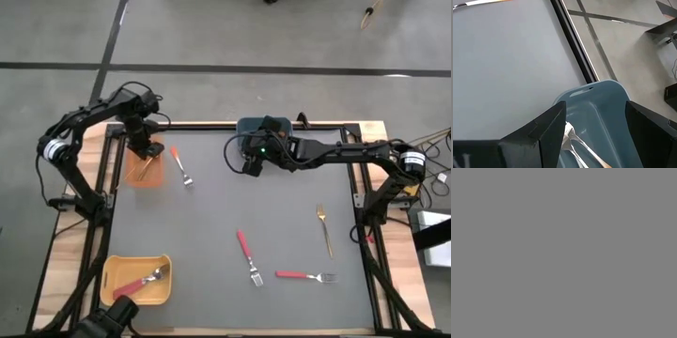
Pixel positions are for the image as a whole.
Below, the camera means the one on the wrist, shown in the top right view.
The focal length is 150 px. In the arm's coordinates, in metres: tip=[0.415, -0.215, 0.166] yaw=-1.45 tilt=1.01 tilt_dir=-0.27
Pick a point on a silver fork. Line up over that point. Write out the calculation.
Silver fork: pixel (568, 132)
Spot straight below the gripper: (537, 141)
Gap right in the image ≈ 0.042 m
Gap up in the image ≈ 0.015 m
Image right, in the arm's axes = (cos(yaw), sin(yaw)) = (cos(-1.45), sin(-1.45)) = (0.121, -0.993)
Image up, in the arm's axes = (-sin(yaw), cos(yaw)) = (0.993, 0.121)
Move = gap right × image right + gap up × image up = 0.042 × (0.121, -0.993) + 0.015 × (0.993, 0.121) = (0.020, -0.040) m
New position = tip + move = (0.415, -0.215) + (0.020, -0.040) = (0.435, -0.255) m
Length of the move = √(0.020² + (-0.040)²) = 0.045 m
Lined up before the move (within 0.02 m)? 0.045 ≥ 0.02, so no
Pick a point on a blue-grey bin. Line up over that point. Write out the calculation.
Blue-grey bin: pixel (600, 100)
Spot straight below the gripper: (537, 141)
Gap right in the image ≈ 0.097 m
Gap up in the image ≈ 0.078 m
Image right, in the arm's axes = (cos(yaw), sin(yaw)) = (cos(-1.45), sin(-1.45)) = (0.121, -0.993)
Image up, in the arm's axes = (-sin(yaw), cos(yaw)) = (0.993, 0.121)
Move = gap right × image right + gap up × image up = 0.097 × (0.121, -0.993) + 0.078 × (0.993, 0.121) = (0.089, -0.087) m
New position = tip + move = (0.415, -0.215) + (0.089, -0.087) = (0.504, -0.302) m
Length of the move = √(0.089² + (-0.087)²) = 0.124 m
Lined up before the move (within 0.02 m)? 0.124 ≥ 0.02, so no
